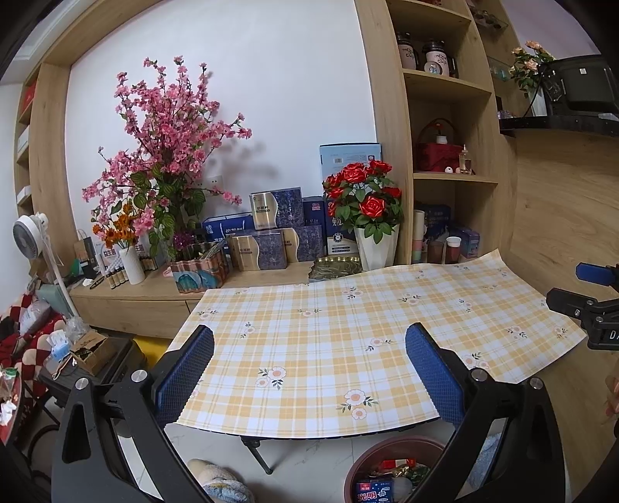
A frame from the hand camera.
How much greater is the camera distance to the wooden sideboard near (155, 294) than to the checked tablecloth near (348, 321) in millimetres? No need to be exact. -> Around 310 millimetres deeper.
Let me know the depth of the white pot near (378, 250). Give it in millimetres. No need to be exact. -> The camera is 842 millimetres from the white pot near (378, 250).
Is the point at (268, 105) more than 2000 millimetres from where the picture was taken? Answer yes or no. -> no
